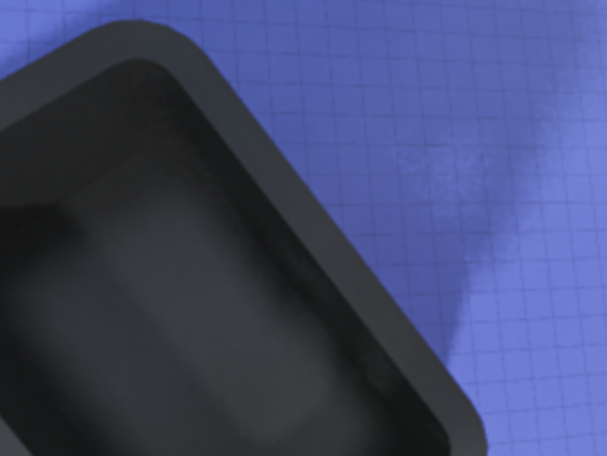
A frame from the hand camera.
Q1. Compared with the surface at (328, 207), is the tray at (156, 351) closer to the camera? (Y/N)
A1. Y

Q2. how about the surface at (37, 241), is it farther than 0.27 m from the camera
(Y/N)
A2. N

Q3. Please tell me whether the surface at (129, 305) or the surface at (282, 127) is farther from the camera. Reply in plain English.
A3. It's the surface at (282, 127).

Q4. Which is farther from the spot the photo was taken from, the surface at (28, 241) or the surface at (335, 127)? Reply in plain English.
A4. I'd go with the surface at (335, 127).

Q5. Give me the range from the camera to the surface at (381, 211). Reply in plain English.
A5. The surface at (381, 211) sits about 0.152 m away.

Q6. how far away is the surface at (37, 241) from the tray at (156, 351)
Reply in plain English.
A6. It's about 0.038 m.

